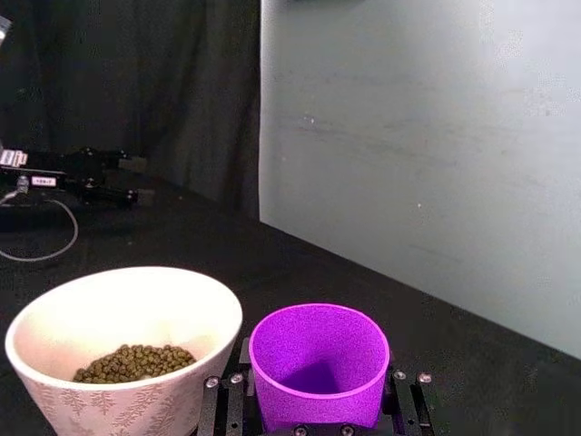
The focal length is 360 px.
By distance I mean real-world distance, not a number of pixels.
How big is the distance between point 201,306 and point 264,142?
79.5 cm

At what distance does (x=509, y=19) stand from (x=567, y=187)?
0.970 ft

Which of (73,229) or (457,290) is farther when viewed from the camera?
(457,290)

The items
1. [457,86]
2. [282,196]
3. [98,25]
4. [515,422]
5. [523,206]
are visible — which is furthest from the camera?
[282,196]

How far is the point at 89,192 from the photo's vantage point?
39.2 centimetres

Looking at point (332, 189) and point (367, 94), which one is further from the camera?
point (332, 189)

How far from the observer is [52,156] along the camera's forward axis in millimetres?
404

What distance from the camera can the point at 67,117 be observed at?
0.758 metres

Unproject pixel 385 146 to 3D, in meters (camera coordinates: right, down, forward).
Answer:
(0.209, -0.157, 0.779)

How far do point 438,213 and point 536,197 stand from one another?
0.554ft

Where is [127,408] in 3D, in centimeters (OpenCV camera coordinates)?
(-8.0, 9.4, 17.5)

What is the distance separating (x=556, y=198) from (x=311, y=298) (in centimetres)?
46.6

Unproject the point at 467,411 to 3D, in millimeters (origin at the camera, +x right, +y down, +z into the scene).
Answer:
(140, 152, 279)

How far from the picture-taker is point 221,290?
27.1 cm

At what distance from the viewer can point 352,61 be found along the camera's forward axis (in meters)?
0.800

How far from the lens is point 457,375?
317mm

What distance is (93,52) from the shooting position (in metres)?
0.739

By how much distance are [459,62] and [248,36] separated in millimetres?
509

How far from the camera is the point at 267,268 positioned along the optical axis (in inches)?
19.00

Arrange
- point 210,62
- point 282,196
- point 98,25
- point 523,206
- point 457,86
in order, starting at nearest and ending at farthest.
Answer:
point 523,206, point 457,86, point 98,25, point 210,62, point 282,196

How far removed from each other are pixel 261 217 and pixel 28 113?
0.614m

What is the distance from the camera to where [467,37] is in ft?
2.099

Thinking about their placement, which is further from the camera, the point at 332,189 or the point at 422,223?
the point at 332,189
